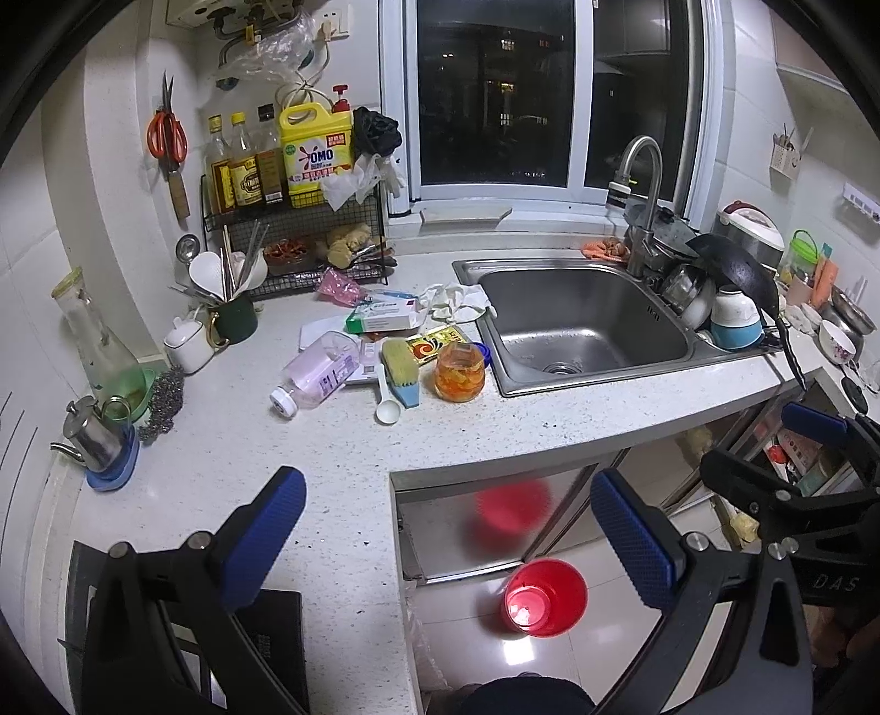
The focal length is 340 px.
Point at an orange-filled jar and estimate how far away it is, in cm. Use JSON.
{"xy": [460, 373], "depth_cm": 37.9}
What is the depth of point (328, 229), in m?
0.635
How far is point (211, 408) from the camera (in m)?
0.395
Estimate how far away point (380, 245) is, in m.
0.641
